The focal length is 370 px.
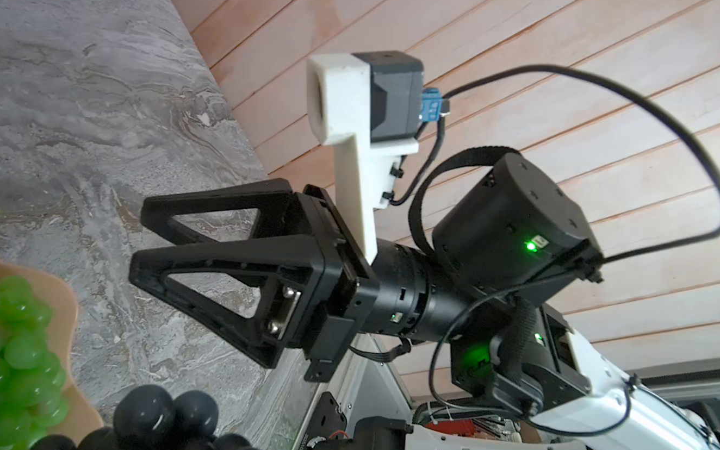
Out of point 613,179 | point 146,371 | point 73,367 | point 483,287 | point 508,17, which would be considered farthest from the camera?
point 613,179

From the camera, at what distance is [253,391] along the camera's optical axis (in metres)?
0.429

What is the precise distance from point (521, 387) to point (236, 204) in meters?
0.201

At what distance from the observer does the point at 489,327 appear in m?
0.239

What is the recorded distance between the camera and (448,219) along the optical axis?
0.224 metres

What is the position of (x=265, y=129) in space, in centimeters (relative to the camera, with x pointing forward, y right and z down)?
(64.3, -16.7, -15.1)

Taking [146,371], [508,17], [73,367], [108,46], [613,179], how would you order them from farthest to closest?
[613,179] > [508,17] > [108,46] > [146,371] > [73,367]

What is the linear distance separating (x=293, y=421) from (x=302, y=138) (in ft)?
1.369

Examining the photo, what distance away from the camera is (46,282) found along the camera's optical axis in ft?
0.742

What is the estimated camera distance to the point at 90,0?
405 millimetres

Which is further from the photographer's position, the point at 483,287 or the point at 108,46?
the point at 108,46

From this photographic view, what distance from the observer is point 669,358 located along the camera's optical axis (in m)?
0.637

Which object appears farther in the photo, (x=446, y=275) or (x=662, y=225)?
(x=662, y=225)

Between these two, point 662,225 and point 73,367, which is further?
point 662,225

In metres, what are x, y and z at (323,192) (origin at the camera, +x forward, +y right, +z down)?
(0.233, -0.024, -0.018)

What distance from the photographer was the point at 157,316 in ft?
1.156

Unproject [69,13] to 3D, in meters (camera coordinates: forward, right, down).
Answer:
(0.376, -0.299, -0.201)

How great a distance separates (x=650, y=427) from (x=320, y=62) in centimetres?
33.5

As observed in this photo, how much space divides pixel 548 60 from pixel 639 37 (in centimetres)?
9.7

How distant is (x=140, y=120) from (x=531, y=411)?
0.458 metres

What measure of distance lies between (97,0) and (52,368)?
396 mm

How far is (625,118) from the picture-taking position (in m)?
0.519

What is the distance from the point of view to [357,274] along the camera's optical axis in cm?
17.6
